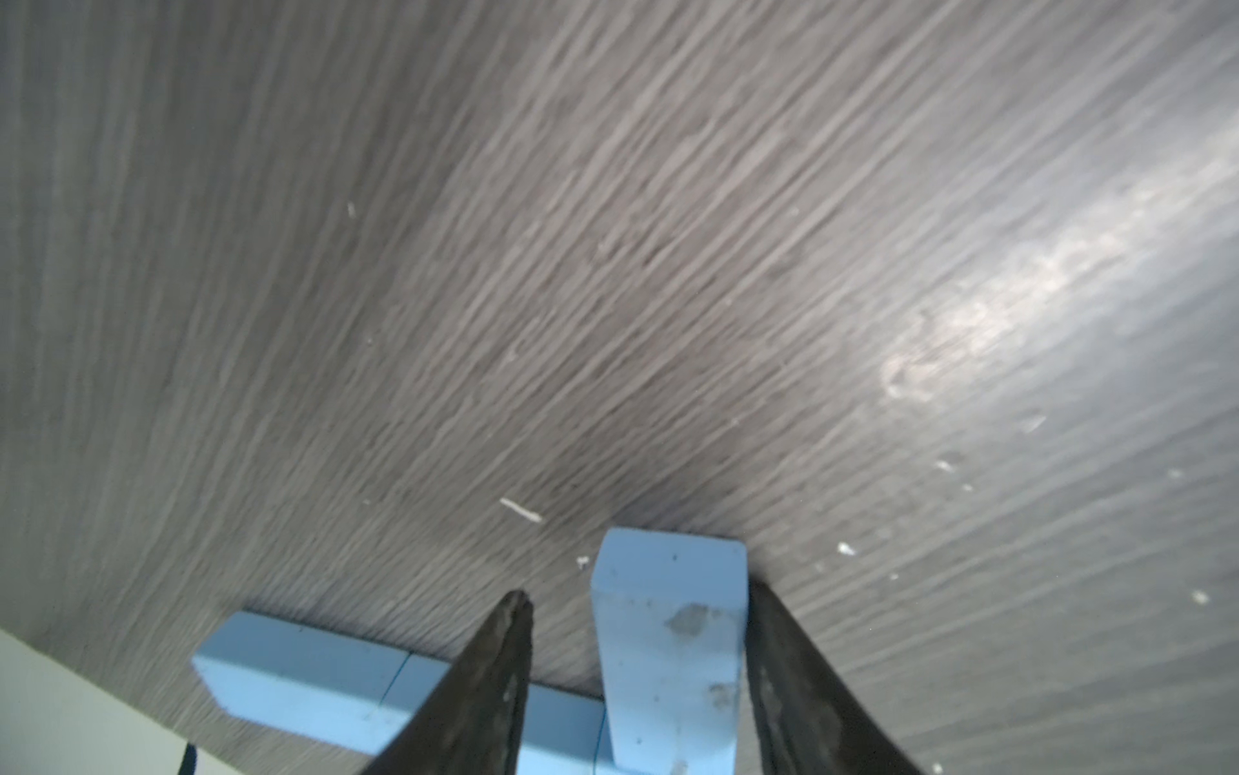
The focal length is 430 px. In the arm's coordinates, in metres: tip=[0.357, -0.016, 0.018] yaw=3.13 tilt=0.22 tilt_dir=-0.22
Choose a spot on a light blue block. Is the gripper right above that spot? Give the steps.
Light blue block: at (670, 644)
Where the gripper would land: (630, 617)
Error right in the image ≈ 0.010 m
Error up in the image ≈ 0.007 m, after correcting for the viewing angle (in raw pixels, the point is below the landing spot)
Image right, in the arm's axes = (cos(yaw), sin(yaw)) = (cos(3.13), sin(3.13)) = (-1.000, 0.012)
Image up, in the arm's axes = (-sin(yaw), cos(yaw)) = (-0.012, -1.000)
Move = error right · image right + error up · image up = 0.010 · (-1.000, 0.012) + 0.007 · (-0.012, -1.000) = (-0.010, -0.007) m
Target = tip + move = (0.357, -0.016) + (-0.010, -0.007) = (0.347, -0.023) m
Length of the move = √((-0.010)² + (-0.007)²) = 0.012 m
Lined up (within 0.02 m)? 0.012 < 0.02, so yes
